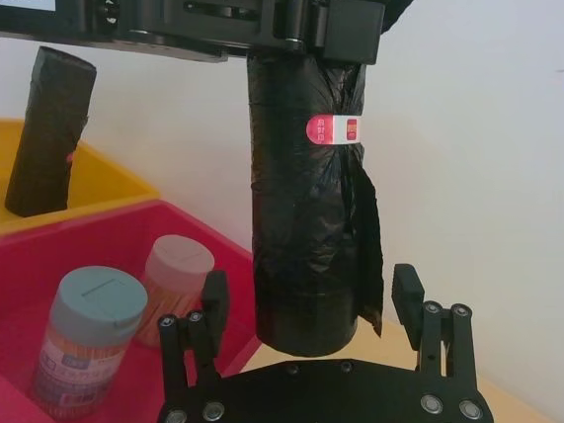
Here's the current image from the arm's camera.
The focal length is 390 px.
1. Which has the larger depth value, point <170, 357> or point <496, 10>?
Point <496, 10> is farther.
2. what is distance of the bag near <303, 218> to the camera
Roughly 13.3cm.
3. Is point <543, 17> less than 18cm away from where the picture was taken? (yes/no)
No
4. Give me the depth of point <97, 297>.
I'd say 22.5cm.
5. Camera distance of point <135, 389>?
It's about 27.7cm away.
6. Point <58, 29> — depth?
Somewhere near 11.2cm.
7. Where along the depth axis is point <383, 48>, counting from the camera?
Depth: 35.8cm.
